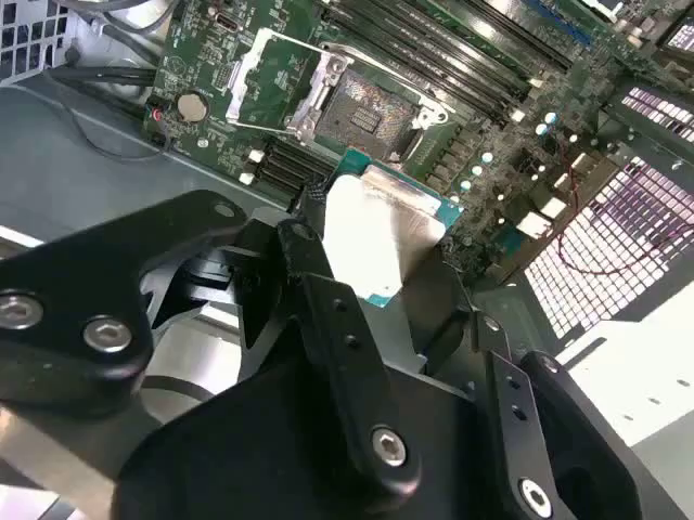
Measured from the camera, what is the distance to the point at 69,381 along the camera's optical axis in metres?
0.06

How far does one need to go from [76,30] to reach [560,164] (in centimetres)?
36.0

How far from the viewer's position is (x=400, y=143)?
1.044 feet

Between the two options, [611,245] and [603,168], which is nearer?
[611,245]

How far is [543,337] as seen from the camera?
0.29 metres

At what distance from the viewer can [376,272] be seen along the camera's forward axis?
0.471 ft

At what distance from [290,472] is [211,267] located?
0.06 m

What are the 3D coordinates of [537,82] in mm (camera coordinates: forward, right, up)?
(278, 125, 114)

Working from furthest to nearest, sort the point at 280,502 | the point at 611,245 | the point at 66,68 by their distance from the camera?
the point at 66,68 > the point at 611,245 > the point at 280,502

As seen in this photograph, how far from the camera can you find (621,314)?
0.805ft

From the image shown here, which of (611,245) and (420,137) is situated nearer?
(611,245)

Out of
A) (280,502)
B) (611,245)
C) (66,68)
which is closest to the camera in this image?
(280,502)

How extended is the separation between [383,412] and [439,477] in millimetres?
14

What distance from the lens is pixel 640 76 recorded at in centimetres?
26.6

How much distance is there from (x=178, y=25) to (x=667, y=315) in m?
0.34

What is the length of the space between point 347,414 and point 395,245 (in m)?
0.09

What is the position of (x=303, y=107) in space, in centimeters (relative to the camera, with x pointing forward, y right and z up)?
(29.7, -2.9, 10.4)

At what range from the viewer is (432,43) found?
0.28 metres

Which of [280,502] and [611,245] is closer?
[280,502]

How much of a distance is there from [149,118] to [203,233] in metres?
0.27

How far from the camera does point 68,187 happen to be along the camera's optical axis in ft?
0.81

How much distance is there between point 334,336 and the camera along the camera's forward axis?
78 mm

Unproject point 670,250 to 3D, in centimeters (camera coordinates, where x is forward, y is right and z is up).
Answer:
(23.4, 17.9, 0.4)
